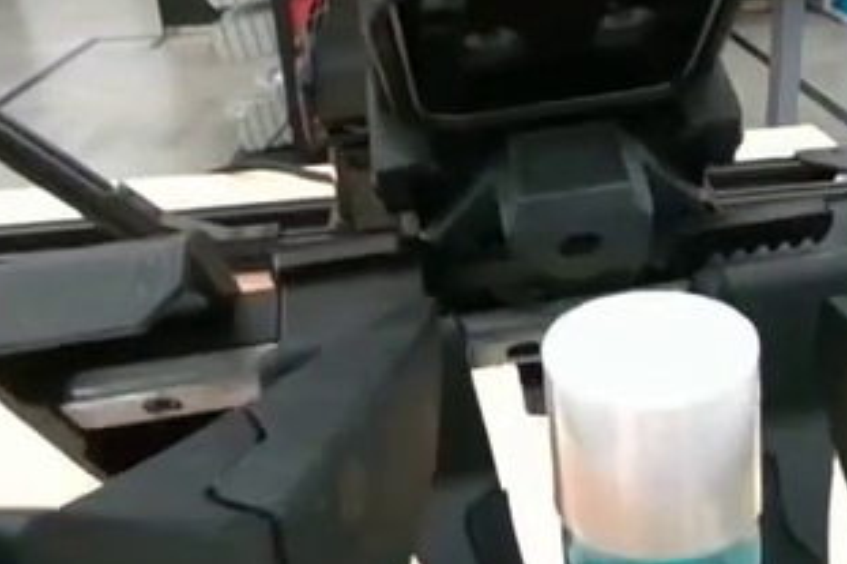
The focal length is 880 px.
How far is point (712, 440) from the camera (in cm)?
8.6
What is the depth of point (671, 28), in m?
0.122
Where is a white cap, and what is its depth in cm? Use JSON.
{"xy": [644, 352], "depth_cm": 9.1}
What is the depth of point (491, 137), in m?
0.140
